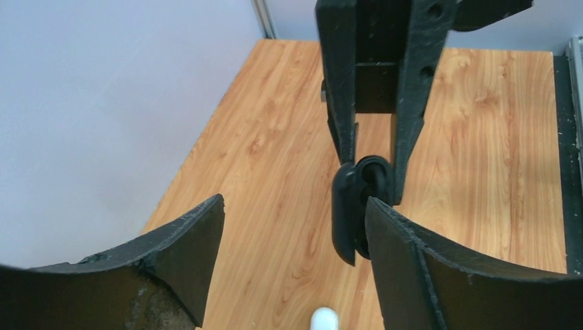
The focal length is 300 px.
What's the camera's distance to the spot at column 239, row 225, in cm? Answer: 55.8 cm
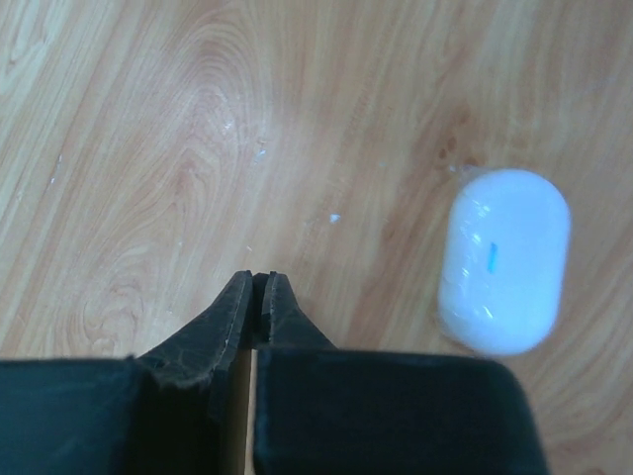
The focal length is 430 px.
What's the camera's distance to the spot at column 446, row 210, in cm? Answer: 17.7 cm
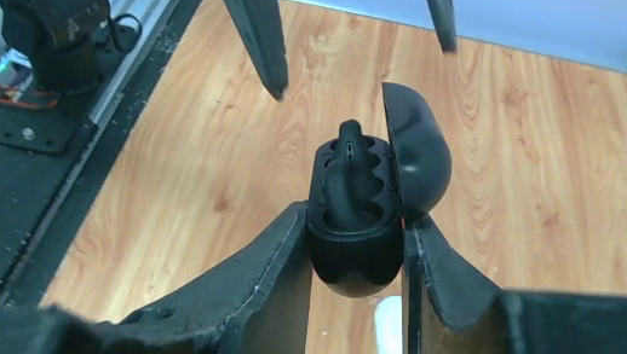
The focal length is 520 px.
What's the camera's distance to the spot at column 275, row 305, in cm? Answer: 9.3 cm
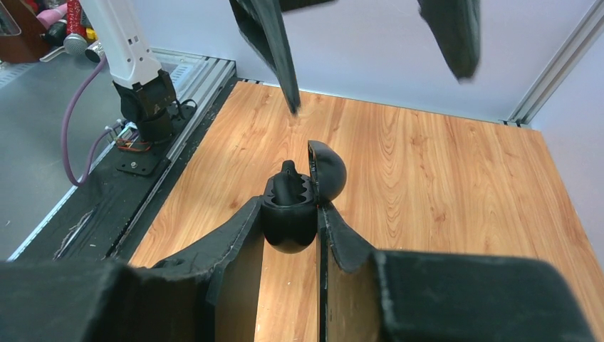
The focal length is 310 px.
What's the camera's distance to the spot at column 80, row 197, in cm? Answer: 51.3 cm
